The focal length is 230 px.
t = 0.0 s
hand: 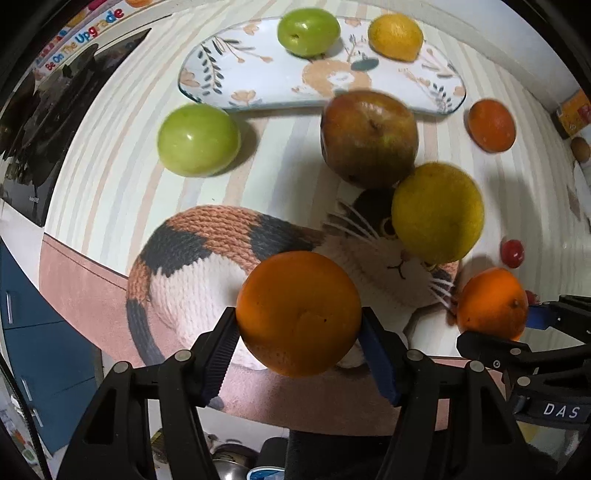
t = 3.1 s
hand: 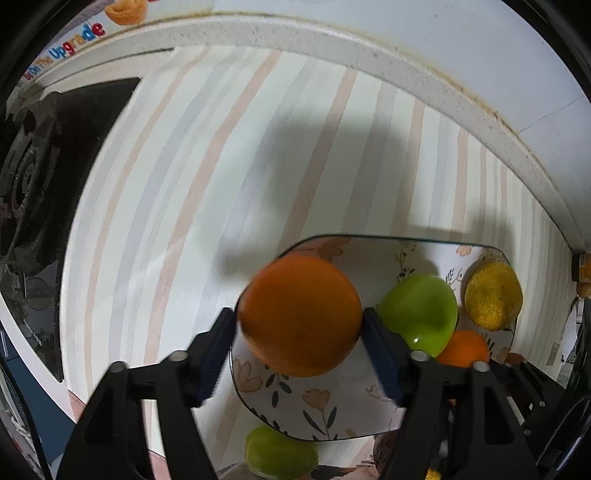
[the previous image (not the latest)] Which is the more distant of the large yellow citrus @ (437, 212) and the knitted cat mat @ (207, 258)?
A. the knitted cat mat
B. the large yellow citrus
A
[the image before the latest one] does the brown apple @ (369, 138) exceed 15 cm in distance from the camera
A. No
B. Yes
A
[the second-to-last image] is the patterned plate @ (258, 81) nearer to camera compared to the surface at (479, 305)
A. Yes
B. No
B
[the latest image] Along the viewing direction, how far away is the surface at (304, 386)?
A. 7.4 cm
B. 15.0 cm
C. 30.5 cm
B
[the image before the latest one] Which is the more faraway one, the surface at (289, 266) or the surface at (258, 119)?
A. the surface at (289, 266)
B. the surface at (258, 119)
B
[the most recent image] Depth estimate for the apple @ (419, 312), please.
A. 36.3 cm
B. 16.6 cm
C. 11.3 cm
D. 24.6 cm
C
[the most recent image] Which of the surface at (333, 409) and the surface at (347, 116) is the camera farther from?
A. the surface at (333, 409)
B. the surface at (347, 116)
B
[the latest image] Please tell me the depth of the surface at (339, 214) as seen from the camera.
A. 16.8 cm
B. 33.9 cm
A
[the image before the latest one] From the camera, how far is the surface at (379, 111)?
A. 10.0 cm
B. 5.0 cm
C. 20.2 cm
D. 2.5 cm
A
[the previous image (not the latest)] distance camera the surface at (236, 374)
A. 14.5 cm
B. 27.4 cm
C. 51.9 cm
A
